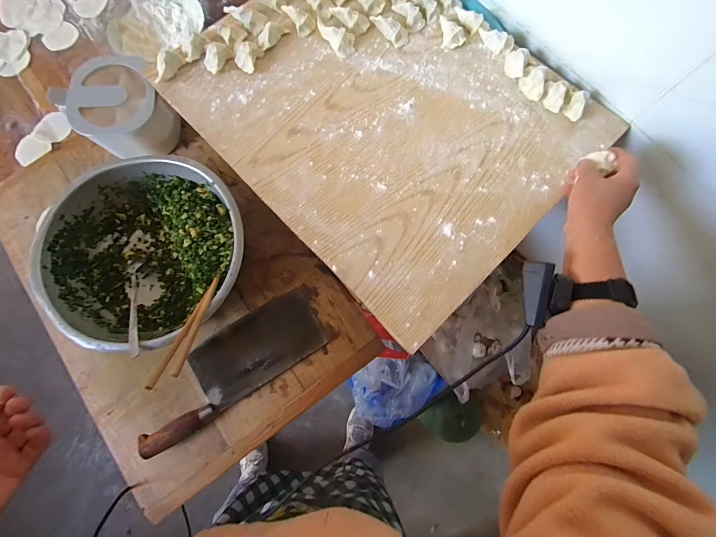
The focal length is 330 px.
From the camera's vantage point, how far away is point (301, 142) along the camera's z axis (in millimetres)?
468

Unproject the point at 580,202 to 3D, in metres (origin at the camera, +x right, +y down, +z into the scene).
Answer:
(0.253, -0.075, 0.370)

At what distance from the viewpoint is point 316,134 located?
1.550ft

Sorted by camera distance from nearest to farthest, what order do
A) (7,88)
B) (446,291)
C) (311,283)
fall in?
(446,291), (311,283), (7,88)

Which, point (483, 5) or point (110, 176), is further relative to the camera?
point (483, 5)

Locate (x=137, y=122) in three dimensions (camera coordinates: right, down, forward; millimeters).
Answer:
(-334, -221, 494)

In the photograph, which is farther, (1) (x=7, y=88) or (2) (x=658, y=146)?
(1) (x=7, y=88)

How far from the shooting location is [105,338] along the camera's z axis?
1.380 feet

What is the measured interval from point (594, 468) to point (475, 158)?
0.386 meters

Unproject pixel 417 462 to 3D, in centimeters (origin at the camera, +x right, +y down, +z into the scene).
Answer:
(21.2, 69.1, 116.0)

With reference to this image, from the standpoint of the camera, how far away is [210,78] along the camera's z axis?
0.493 meters

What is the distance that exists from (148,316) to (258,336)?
17.1 cm

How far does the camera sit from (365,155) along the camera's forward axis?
1.532 ft

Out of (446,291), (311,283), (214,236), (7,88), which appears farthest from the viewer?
(7,88)

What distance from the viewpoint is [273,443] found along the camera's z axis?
1196 mm

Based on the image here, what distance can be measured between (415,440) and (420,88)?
44.67 inches

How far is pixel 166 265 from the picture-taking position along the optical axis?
525mm

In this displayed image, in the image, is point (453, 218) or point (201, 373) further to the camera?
point (201, 373)

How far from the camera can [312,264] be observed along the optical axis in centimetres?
51.9

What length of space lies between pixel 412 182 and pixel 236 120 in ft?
0.894

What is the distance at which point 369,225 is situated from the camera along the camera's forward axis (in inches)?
17.17

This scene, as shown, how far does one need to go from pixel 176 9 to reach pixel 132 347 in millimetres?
639

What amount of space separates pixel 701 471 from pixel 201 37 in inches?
68.03
